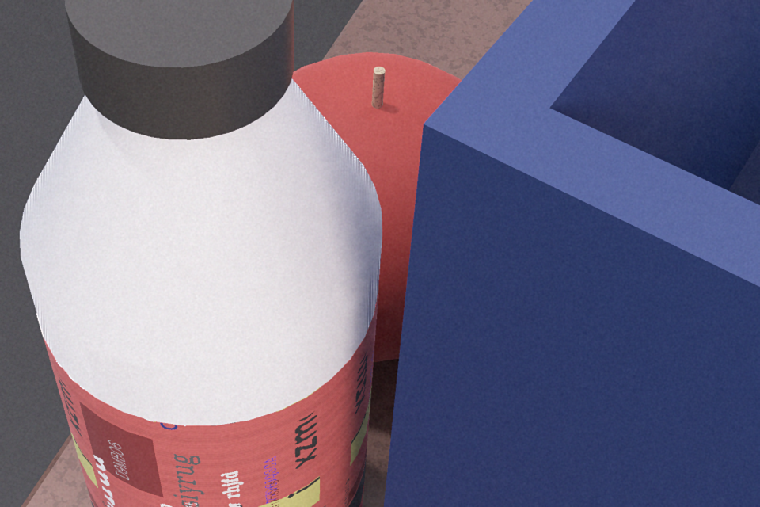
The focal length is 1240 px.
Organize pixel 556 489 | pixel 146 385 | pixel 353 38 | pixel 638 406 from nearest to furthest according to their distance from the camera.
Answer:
pixel 638 406 → pixel 556 489 → pixel 146 385 → pixel 353 38

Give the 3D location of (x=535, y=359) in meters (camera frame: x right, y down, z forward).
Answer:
(0.019, 0.013, 0.148)

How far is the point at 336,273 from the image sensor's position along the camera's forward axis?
0.19m

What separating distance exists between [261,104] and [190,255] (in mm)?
25

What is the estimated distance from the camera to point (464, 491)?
0.590 ft

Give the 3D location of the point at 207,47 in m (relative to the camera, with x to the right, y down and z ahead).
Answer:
(-0.022, -0.026, 0.157)

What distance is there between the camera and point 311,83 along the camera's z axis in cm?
28.2

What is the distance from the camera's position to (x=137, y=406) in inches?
7.60

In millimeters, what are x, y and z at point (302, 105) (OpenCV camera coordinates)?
(-12, -22, 183)

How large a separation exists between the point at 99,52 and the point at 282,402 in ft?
0.22

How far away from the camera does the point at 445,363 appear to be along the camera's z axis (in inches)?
6.28

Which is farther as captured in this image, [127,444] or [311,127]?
[127,444]

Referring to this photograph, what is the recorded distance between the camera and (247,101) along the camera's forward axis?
164 mm

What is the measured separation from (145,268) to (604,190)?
0.08m

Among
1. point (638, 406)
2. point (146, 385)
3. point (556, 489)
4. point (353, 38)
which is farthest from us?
point (353, 38)

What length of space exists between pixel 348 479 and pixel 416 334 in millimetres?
88

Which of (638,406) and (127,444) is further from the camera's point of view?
(127,444)

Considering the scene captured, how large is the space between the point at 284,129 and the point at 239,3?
21mm

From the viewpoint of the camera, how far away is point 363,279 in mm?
194

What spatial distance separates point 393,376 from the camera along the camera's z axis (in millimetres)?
313

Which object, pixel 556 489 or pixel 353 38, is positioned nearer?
pixel 556 489

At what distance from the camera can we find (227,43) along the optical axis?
0.16 m

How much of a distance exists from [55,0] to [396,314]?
56.98 inches
